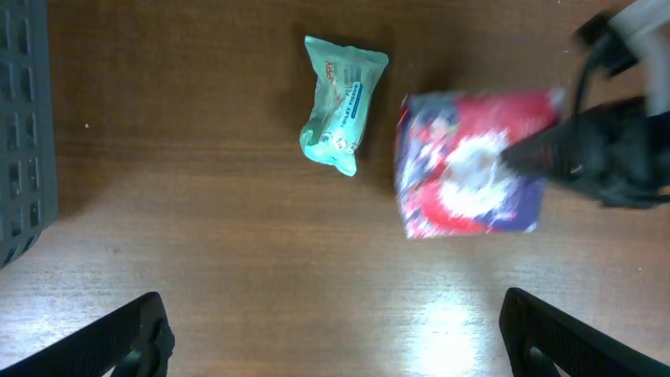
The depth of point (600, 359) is 6.1 cm.
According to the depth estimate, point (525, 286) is 42.5 cm from the camera.
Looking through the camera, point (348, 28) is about 34.5 cm away.
